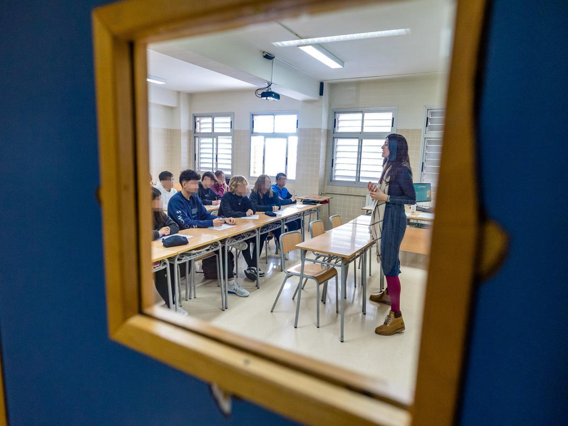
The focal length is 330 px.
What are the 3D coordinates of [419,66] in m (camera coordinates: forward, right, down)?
(5.58, 2.22, -2.42)

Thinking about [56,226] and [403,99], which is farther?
[403,99]

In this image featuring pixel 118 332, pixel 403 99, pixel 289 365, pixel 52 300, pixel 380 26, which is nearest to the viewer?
pixel 289 365

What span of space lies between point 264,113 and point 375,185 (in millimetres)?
5661

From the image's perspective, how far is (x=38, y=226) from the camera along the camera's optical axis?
96 centimetres

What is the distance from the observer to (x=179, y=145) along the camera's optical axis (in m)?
9.05

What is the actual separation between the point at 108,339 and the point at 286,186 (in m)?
6.99

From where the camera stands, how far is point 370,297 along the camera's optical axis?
12.6 ft

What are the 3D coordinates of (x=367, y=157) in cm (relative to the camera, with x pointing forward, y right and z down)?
(693, 170, -115)

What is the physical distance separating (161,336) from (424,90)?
263 inches

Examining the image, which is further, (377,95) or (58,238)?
(377,95)

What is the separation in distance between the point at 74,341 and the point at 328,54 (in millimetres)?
4947

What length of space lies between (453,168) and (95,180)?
31.0 inches

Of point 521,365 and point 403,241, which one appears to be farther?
point 403,241

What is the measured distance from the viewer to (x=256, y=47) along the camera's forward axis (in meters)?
4.92

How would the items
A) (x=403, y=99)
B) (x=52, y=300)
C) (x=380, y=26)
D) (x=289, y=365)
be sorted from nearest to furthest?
(x=289, y=365)
(x=52, y=300)
(x=380, y=26)
(x=403, y=99)

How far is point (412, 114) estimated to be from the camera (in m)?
6.41

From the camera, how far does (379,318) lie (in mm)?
3395

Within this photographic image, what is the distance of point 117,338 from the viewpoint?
833 millimetres

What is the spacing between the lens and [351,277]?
4.51 metres

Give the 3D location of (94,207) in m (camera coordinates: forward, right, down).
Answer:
(0.83, -0.48, -0.01)

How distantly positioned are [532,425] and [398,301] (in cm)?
272

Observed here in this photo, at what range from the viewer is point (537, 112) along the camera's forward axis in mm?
417
